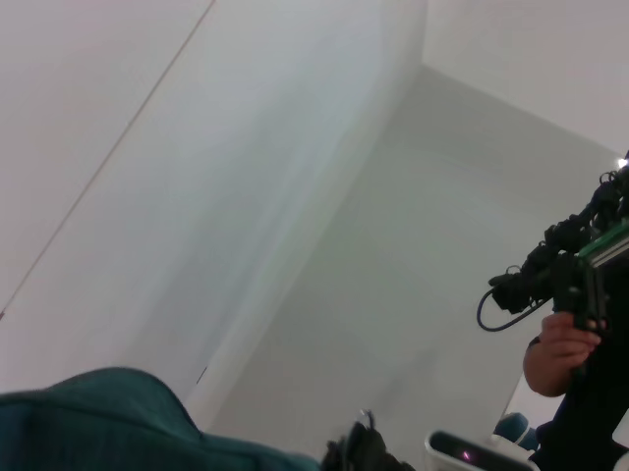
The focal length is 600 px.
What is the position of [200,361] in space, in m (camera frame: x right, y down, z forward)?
(-0.222, 0.253, 1.225)

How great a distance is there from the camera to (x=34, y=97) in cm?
50.6

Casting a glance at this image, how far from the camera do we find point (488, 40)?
154.7 centimetres

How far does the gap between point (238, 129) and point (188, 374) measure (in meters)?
0.560

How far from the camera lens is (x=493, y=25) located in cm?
150.2

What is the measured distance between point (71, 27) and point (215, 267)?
1.940 ft

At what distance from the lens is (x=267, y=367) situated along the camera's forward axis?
1549 millimetres

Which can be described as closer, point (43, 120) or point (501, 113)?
point (43, 120)

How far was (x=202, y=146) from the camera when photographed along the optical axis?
803 millimetres

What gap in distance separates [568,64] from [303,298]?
2.928 feet

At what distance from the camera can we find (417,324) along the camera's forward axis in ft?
5.249

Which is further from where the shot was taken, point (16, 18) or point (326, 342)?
point (326, 342)

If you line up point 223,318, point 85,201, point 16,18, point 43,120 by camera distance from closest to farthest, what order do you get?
point 16,18 < point 43,120 < point 85,201 < point 223,318

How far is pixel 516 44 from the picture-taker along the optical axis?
4.986 feet

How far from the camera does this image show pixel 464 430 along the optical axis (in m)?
1.551

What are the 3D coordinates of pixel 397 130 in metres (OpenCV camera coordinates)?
(0.250, -0.306, 1.691)

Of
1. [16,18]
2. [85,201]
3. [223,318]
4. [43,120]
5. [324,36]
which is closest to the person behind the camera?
[16,18]

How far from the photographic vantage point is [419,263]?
162.8cm

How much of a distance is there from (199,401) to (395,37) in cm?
92.9

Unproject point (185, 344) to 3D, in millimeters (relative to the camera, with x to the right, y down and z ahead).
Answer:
(-227, 197, 1105)

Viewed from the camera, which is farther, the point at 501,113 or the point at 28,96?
the point at 501,113

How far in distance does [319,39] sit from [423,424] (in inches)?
40.18

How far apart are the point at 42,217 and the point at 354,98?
842 mm
